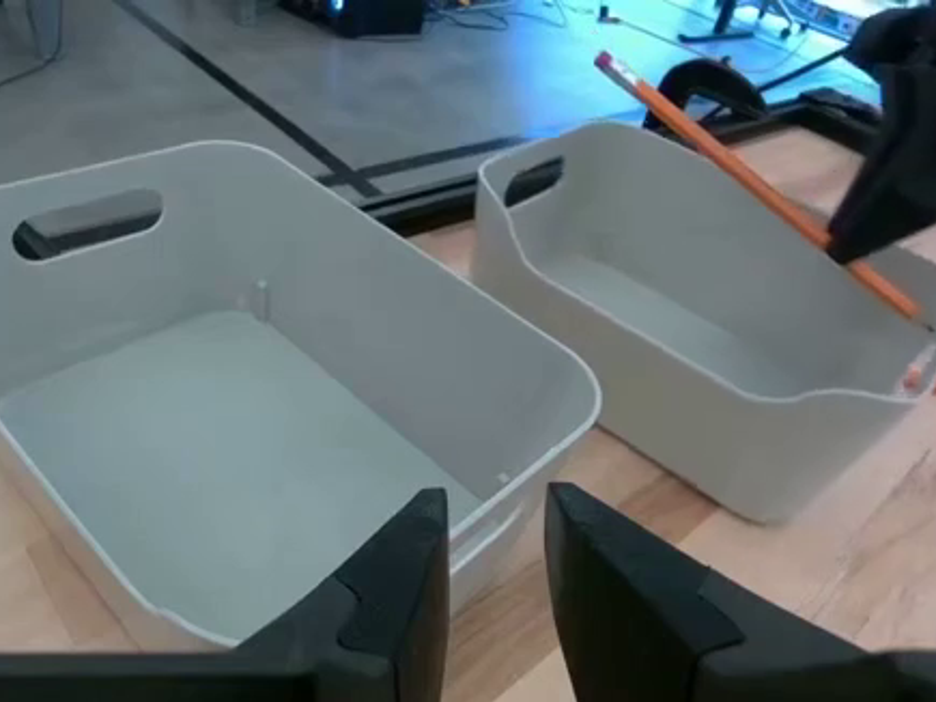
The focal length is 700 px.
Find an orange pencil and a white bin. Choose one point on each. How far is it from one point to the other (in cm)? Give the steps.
Orange pencil: pixel (812, 225), depth ≈ 30.3 cm
White bin: pixel (749, 354), depth ≈ 36.9 cm
Gap across the image ≈ 5.3 cm
Depth gap = 36.9 - 30.3 = 6.6 cm
Straight-line distance = sqrt(gap across the image^2 + depth gap^2) = sqrt(5.3^2 + 6.6^2) = 8.5 cm
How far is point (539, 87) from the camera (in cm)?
300.1
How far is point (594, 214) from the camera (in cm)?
41.1
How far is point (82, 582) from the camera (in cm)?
22.2
